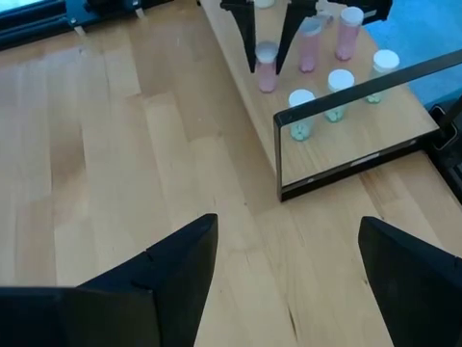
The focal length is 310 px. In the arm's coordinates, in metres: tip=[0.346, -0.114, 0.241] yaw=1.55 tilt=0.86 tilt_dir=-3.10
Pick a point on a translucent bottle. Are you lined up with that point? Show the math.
Translucent bottle: pixel (386, 59)
Where the gripper would land if it went straight down: (288, 310)
Offset right in the picture ≈ 0.111 m
Offset up in the picture ≈ 0.229 m
Picture right, in the arm's axes = (cos(yaw), sin(yaw)) = (cos(1.55), sin(1.55)) = (0.021, 1.000)
Picture up, in the arm's axes = (-sin(yaw), cos(yaw)) = (-1.000, 0.021)
Move = offset right × picture right + offset up × picture up = 0.111 × (0.021, 1.000) + 0.229 × (-1.000, 0.021) = (-0.227, 0.116) m
New position = tip + move = (0.346, -0.114) + (-0.227, 0.116) = (0.119, 0.002) m
Distance to move = √((-0.227)² + 0.116²) = 0.255 m
Lined up (within 0.02 m)? 0.255 ≥ 0.02, so no
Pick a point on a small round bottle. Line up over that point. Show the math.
Small round bottle: pixel (311, 27)
Where the gripper would land if it went straight down: (288, 310)
Offset right in the picture ≈ 0.037 m
Offset up in the picture ≈ 0.287 m
Picture right, in the arm's axes = (cos(yaw), sin(yaw)) = (cos(1.55), sin(1.55)) = (0.021, 1.000)
Picture up, in the arm's axes = (-sin(yaw), cos(yaw)) = (-1.000, 0.021)
Move = offset right × picture right + offset up × picture up = 0.037 × (0.021, 1.000) + 0.287 × (-1.000, 0.021) = (-0.286, 0.043) m
New position = tip + move = (0.346, -0.114) + (-0.286, 0.043) = (0.060, -0.071) m
Distance to move = √((-0.286)² + 0.043²) = 0.289 m
Lined up before moving (within 0.02 m)? 0.289 ≥ 0.02, so no
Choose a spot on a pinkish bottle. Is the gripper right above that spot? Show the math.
Pinkish bottle: pixel (266, 51)
Where the gripper would land if it went straight down: (288, 310)
Offset right in the picture ≈ -0.015 m
Offset up in the picture ≈ 0.250 m
Picture right, in the arm's axes = (cos(yaw), sin(yaw)) = (cos(1.55), sin(1.55)) = (0.021, 1.000)
Picture up, in the arm's axes = (-sin(yaw), cos(yaw)) = (-1.000, 0.021)
Move = offset right × picture right + offset up × picture up = -0.015 × (0.021, 1.000) + 0.250 × (-1.000, 0.021) = (-0.250, -0.010) m
New position = tip + move = (0.346, -0.114) + (-0.250, -0.010) = (0.096, -0.124) m
Distance to move = √((-0.250)² + (-0.010)²) = 0.250 m
Lined up (within 0.02 m)? 0.250 ≥ 0.02, so no
